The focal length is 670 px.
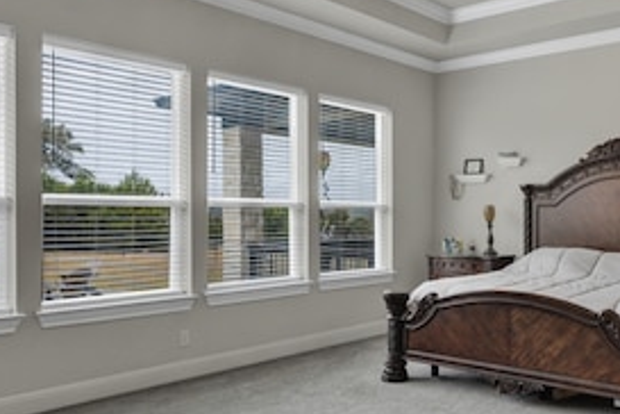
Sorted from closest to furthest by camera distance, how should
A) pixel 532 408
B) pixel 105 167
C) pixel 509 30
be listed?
pixel 532 408
pixel 105 167
pixel 509 30

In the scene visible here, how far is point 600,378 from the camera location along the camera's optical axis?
3.70 m

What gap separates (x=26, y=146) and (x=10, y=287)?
828 millimetres

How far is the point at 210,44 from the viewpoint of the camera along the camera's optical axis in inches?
205

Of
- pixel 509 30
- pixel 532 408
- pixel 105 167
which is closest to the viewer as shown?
pixel 532 408

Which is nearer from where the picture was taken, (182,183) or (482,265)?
(182,183)

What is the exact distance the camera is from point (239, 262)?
18.0 ft

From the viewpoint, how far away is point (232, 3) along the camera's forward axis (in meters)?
5.28

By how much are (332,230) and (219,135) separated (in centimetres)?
146

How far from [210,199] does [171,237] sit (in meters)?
0.41

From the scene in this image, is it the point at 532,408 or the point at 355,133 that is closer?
the point at 532,408

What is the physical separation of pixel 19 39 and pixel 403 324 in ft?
9.82

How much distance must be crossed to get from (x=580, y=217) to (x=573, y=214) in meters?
0.07

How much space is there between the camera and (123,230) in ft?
15.9

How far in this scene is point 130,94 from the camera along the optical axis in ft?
16.0

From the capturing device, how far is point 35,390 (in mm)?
4382

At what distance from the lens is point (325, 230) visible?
6152mm

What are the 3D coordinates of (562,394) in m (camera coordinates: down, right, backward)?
(1.18, 1.59, -4.02)

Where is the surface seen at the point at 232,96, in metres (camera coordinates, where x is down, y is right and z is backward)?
(-0.86, -0.56, -5.43)

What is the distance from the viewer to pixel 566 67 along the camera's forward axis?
235 inches

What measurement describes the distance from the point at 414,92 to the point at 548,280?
269 centimetres

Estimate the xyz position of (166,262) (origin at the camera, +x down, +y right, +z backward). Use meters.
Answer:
(0.39, -0.97, -5.05)

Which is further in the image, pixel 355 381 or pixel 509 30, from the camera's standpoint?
pixel 509 30
